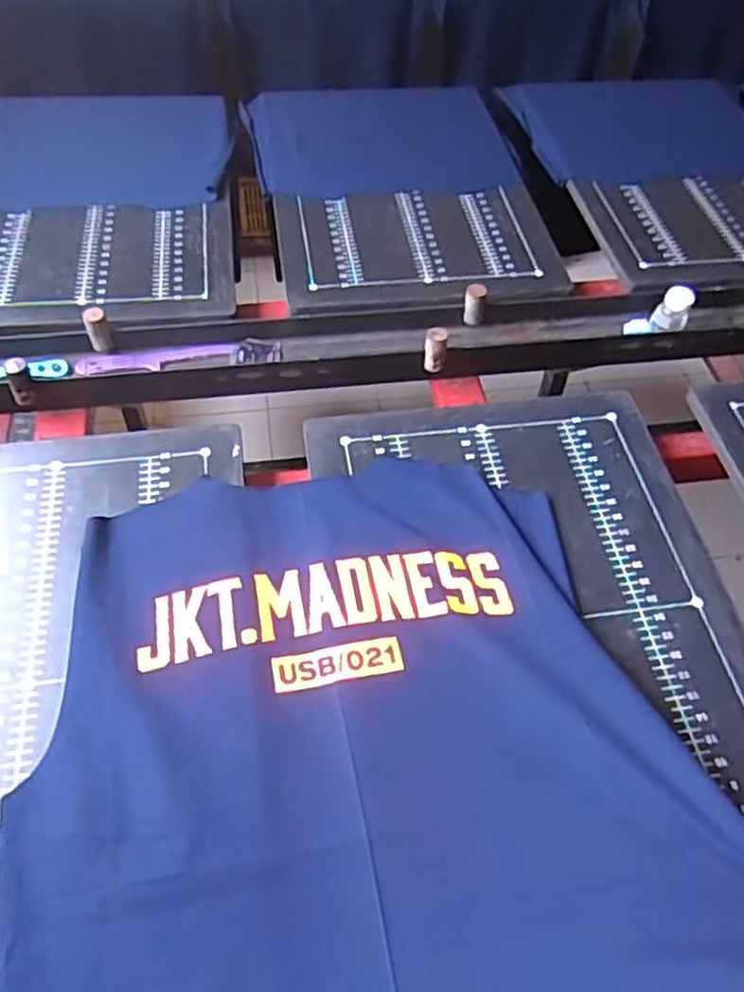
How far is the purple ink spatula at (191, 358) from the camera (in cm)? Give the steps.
Edges: (74, 370), (282, 348)
True size: about 25.9 cm
Size in pixels = sqrt((282 - 74)^2 + (370 - 348)^2) = 209 px
Focal length: about 730 px
Distance from the camera = focal length * true size / size in pixels = 730 * 25.9 / 209 = 90.5 cm
